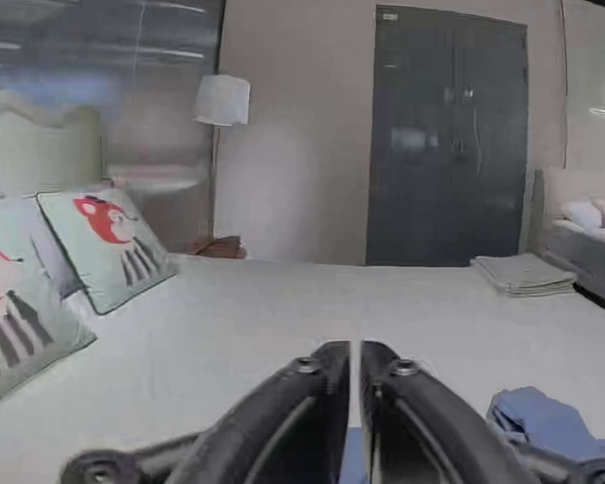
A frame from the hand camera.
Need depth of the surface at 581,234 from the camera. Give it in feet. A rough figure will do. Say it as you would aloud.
six feet
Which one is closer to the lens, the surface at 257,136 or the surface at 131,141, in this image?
the surface at 131,141
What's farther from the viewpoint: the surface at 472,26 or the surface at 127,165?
the surface at 472,26
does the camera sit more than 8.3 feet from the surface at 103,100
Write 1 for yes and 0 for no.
0
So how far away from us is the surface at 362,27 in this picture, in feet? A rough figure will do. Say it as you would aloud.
eight feet
